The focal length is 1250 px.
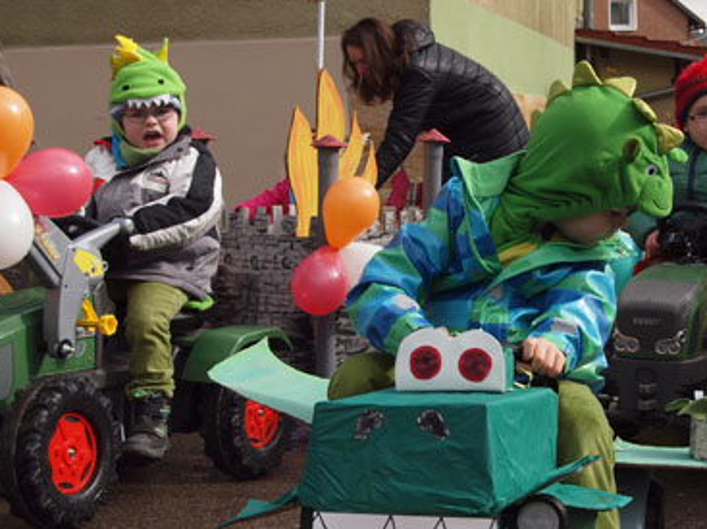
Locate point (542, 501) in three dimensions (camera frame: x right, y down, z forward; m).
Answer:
(0.35, 0.45, 2.35)

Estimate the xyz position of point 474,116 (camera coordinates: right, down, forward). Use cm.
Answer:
(63, -77, 645)

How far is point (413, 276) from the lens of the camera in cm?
302

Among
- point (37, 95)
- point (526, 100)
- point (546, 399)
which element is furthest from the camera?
point (526, 100)

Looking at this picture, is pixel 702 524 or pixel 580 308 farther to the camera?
pixel 702 524

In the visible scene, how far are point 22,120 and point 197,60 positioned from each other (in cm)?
690

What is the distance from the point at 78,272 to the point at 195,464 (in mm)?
1318

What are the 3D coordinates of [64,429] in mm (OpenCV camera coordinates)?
(-1004, 576, 4323)

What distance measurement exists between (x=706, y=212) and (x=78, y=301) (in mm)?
2564

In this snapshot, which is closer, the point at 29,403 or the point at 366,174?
the point at 29,403

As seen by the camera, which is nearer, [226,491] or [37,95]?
[226,491]

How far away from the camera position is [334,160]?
5796mm

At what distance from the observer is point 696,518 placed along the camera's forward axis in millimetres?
4700

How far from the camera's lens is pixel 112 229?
4658 millimetres

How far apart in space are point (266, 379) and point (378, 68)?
128 inches

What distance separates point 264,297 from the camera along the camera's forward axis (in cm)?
611

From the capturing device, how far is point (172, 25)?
10843mm

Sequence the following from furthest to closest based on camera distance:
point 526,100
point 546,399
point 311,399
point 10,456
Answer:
point 526,100 → point 10,456 → point 311,399 → point 546,399

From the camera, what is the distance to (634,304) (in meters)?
4.80

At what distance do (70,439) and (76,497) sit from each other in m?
0.20

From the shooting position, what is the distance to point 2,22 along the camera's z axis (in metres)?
11.3

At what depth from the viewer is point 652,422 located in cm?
483

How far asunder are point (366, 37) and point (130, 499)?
103 inches
